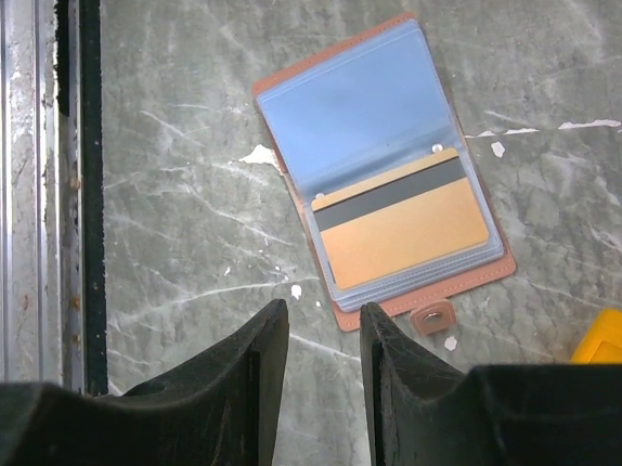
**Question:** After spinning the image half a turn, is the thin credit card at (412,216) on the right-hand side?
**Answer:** No

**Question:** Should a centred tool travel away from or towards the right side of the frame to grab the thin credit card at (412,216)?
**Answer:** Towards

